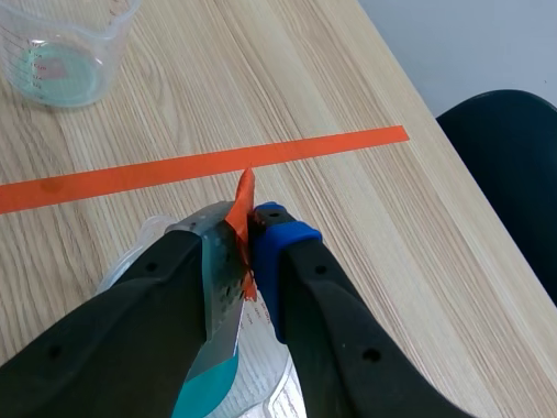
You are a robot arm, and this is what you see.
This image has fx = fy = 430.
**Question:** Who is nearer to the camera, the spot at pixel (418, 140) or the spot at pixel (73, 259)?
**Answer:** the spot at pixel (73, 259)

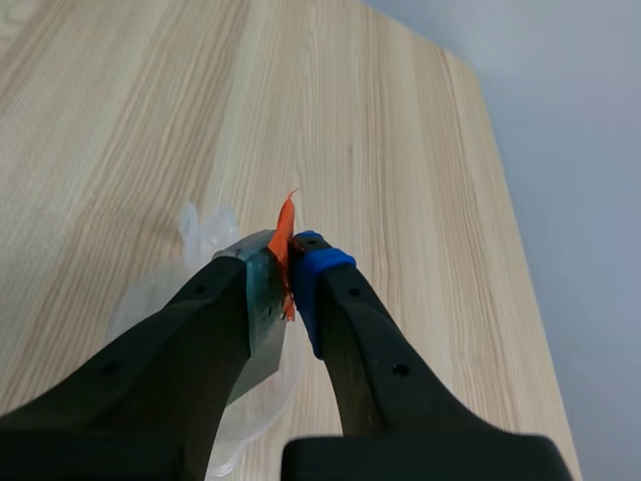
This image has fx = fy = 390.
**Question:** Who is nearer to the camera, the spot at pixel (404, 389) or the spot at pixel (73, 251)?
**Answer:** the spot at pixel (404, 389)

